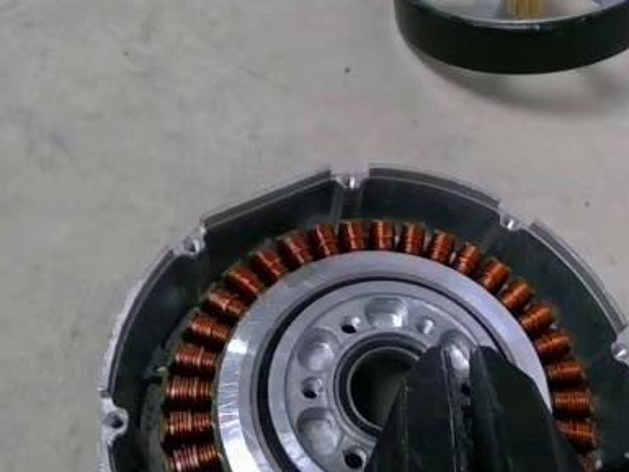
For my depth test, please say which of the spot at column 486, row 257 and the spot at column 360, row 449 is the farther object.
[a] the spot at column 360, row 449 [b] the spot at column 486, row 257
b
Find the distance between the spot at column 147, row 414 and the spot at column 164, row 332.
13 mm.
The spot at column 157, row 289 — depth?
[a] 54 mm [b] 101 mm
b
